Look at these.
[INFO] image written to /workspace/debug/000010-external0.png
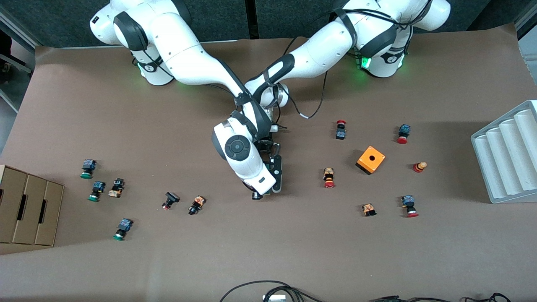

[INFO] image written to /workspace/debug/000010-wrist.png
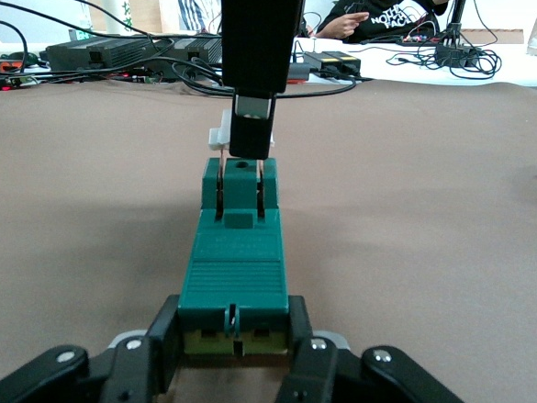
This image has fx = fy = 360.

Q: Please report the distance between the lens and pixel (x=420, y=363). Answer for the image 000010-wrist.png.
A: 15.0 cm
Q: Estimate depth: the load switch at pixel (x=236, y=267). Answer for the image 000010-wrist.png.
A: 15.6 cm
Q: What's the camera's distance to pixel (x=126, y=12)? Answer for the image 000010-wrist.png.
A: 87.0 cm
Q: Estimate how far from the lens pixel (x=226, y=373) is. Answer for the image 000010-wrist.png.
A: 14.5 cm
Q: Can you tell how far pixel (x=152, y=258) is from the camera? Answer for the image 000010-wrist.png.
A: 20.9 cm
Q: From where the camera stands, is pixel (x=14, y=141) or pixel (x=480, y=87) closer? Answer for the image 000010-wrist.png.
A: pixel (x=14, y=141)
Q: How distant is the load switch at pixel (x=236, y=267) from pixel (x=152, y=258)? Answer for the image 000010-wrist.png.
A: 7.7 cm
